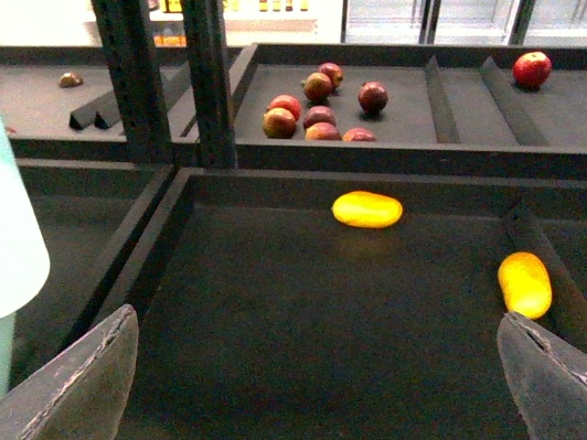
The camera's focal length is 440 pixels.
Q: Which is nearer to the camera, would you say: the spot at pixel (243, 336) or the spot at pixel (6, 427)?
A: the spot at pixel (6, 427)
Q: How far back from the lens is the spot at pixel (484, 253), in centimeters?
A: 73.6 cm
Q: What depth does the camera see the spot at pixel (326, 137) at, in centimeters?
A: 96.1 cm
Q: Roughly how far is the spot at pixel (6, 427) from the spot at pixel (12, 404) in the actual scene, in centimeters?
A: 0.6 cm
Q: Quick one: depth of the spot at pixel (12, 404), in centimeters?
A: 6.8 cm
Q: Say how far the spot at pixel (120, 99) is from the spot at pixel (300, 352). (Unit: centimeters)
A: 56.1 cm
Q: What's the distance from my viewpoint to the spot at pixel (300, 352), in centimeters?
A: 57.9 cm
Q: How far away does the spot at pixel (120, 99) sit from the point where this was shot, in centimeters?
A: 80.2 cm
